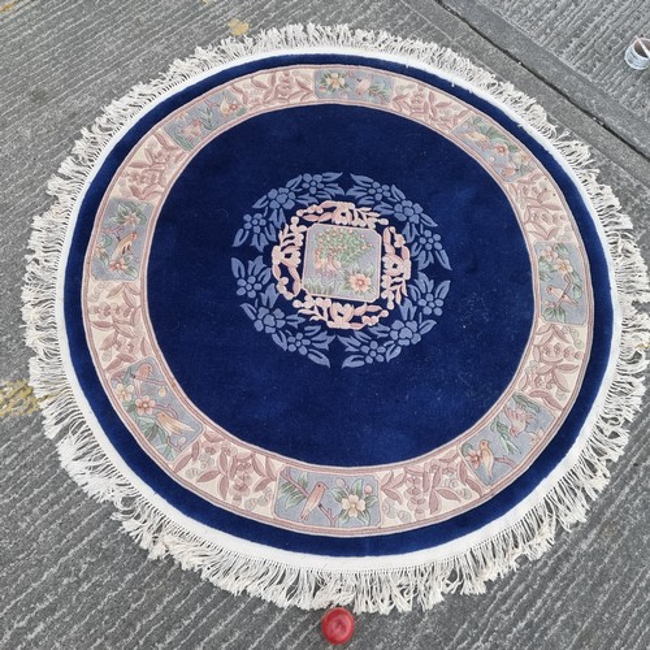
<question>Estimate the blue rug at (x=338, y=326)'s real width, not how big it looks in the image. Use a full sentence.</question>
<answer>The width across the blue rug at (x=338, y=326) works out to 150.2 centimetres.</answer>
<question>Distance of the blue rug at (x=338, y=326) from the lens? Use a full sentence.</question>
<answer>The range from the camera to the blue rug at (x=338, y=326) is 256.1 centimetres.</answer>
